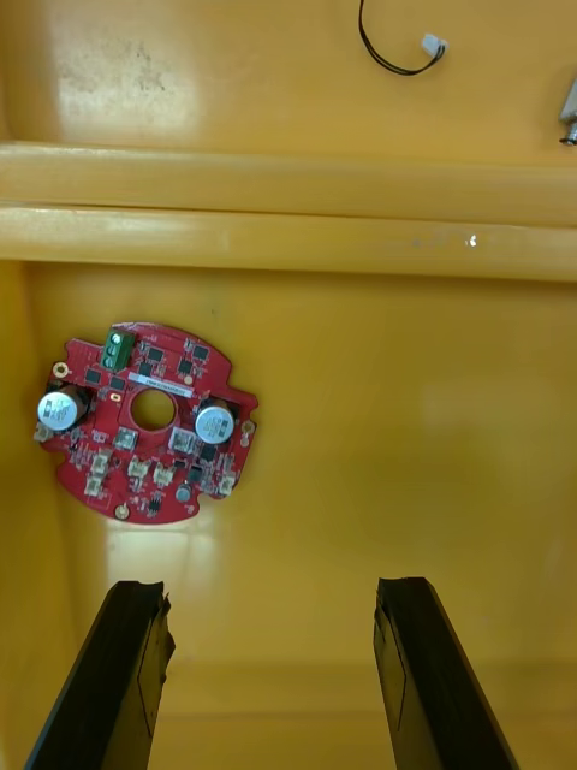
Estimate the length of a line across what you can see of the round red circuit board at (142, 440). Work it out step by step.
True size ≈ 9.0 cm
Endpoints: (123, 519), (171, 329)
Size in pixels = √((171 - 123)² + (519 - 329)²) = 196 px
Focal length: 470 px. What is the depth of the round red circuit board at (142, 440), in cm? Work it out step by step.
Depth = focal length · true size / size in pixels = 470 · 9.0 / 196 = 21.6 cm
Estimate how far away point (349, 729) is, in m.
0.28
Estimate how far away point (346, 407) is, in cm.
21.7
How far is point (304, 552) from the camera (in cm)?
24.3
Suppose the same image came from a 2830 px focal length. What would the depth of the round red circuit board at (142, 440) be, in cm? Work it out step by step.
Depth = focal length · true size / size in pixels = 2830 · 9.0 / 196 = 129.9 cm
